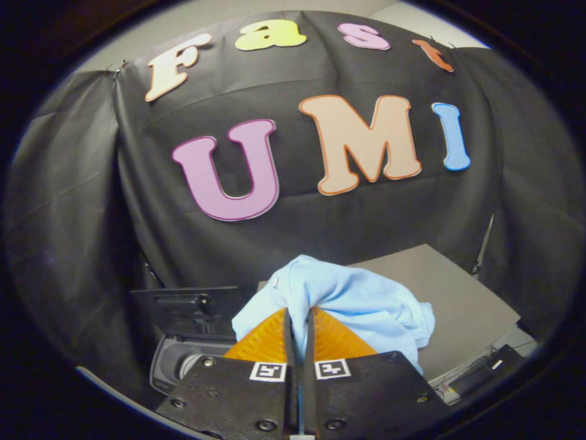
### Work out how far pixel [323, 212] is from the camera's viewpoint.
About 53.7 centimeters

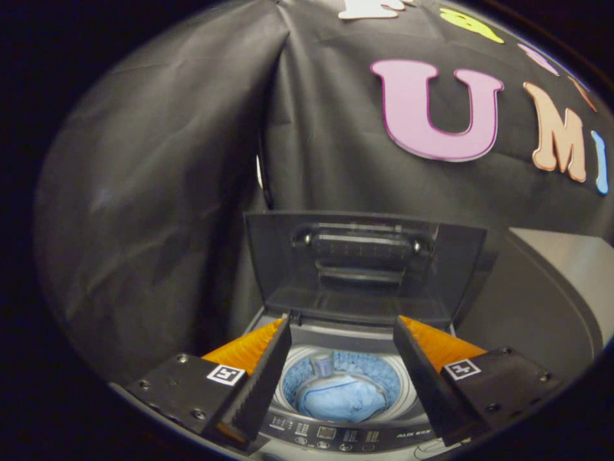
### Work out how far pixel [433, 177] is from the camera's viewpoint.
About 38.7 centimeters

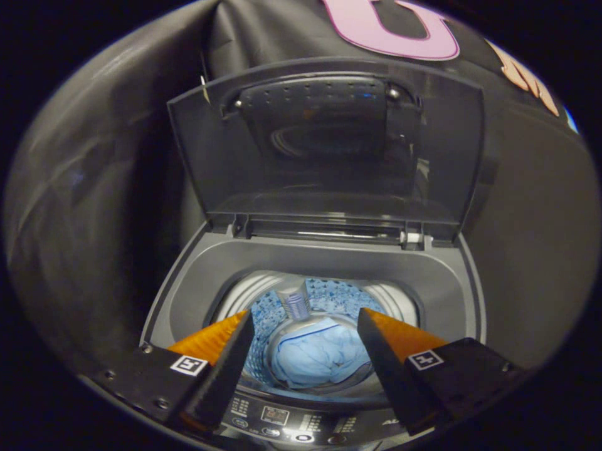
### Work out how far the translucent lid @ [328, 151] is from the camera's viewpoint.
About 19.5 centimeters

